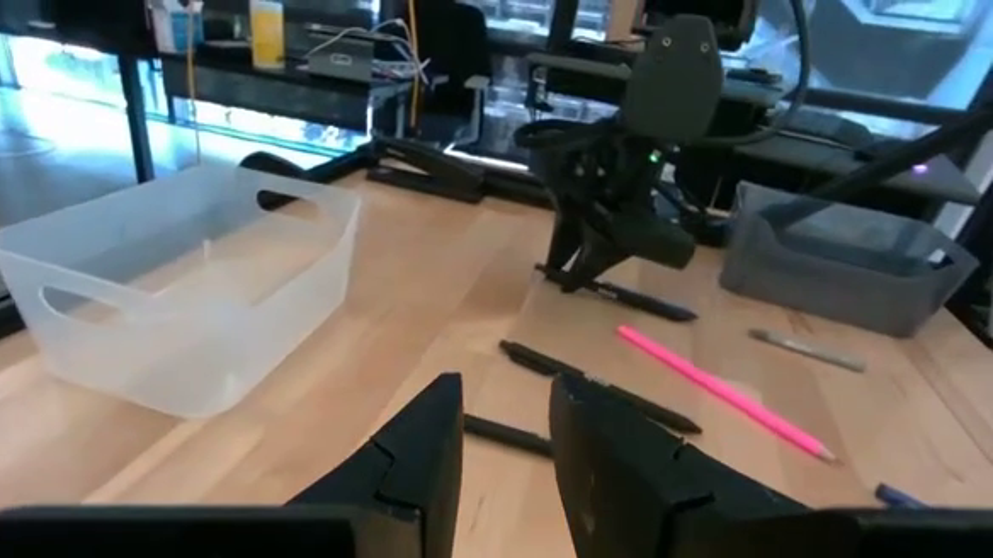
Input: What distance lies between the pink pencil and the tips of the gripper (centimeters)? Digits only.
Output: 33.9
